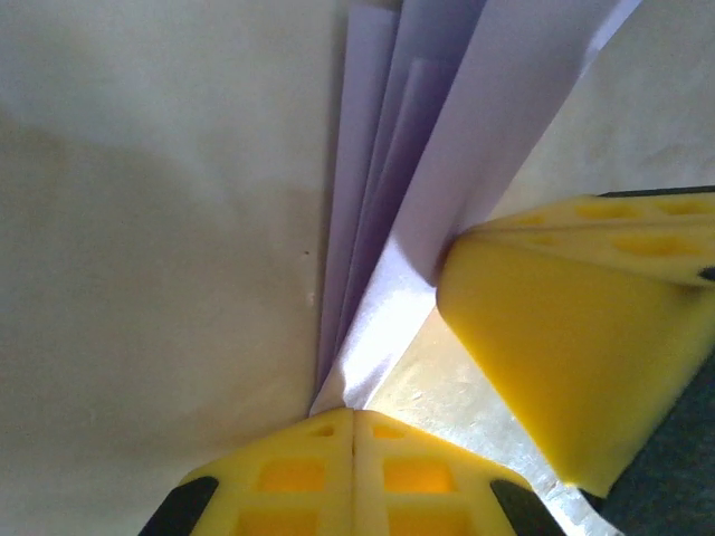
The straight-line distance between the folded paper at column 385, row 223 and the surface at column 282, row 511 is 5cm.
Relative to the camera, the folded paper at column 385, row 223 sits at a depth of 8cm.
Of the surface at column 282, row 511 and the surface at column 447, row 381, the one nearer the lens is the surface at column 282, row 511.
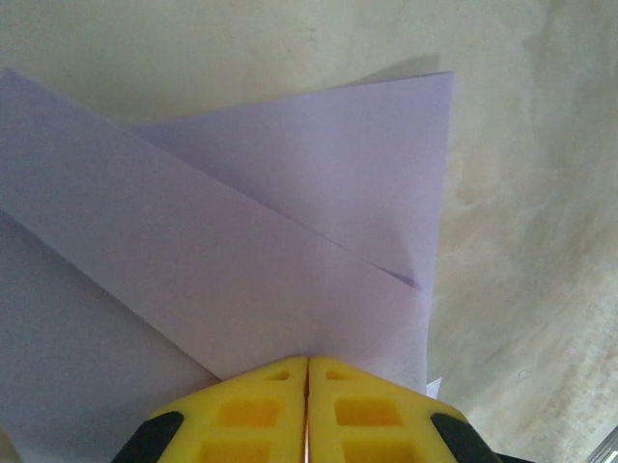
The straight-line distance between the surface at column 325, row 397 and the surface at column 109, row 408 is 4cm.
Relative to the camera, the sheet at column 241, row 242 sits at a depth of 7cm.
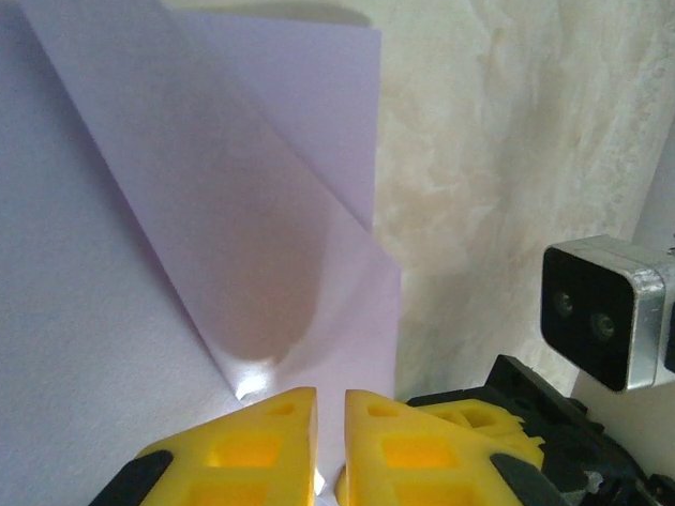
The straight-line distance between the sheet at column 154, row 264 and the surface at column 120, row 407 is 3cm.
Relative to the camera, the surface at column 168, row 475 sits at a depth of 6cm.
